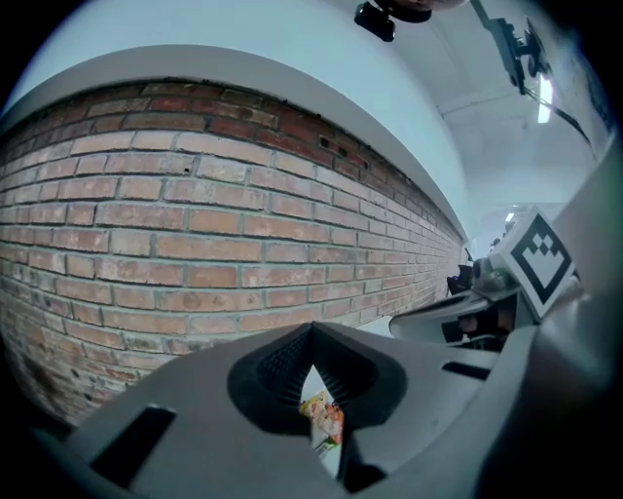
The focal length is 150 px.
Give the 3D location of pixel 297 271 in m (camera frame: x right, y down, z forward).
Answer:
(-0.033, 0.053, 0.384)

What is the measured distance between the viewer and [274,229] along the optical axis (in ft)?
1.133

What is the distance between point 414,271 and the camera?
0.766m

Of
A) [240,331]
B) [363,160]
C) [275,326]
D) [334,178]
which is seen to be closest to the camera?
[240,331]

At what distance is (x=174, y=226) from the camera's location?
0.236 meters

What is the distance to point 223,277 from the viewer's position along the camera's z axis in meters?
0.294

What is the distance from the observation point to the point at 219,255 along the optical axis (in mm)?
288

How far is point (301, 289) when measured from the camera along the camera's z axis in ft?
1.288

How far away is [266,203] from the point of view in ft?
1.089

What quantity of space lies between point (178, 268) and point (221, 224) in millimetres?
131

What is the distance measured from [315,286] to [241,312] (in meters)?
0.209

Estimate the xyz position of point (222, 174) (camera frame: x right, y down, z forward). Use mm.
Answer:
(-193, -169, 276)

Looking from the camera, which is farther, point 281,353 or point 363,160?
point 363,160

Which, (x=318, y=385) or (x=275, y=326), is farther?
(x=275, y=326)

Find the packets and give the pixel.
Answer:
[323, 420]

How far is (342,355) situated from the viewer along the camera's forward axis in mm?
70

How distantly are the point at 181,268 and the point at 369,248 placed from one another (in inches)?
22.18

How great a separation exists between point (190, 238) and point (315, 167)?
36.8 centimetres
